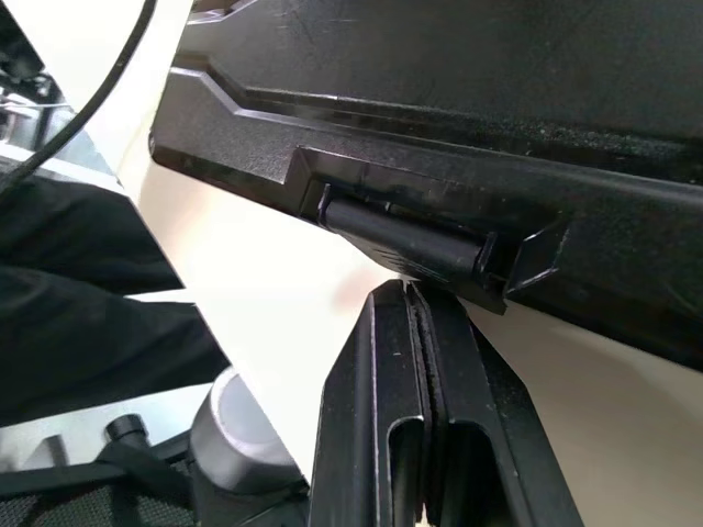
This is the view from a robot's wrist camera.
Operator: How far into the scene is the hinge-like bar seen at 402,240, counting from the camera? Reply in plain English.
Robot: Approximately 0.07 m.
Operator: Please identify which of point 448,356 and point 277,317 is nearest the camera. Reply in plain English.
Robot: Closer: point 448,356
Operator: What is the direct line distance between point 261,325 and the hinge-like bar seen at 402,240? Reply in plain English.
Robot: approx 0.07 m
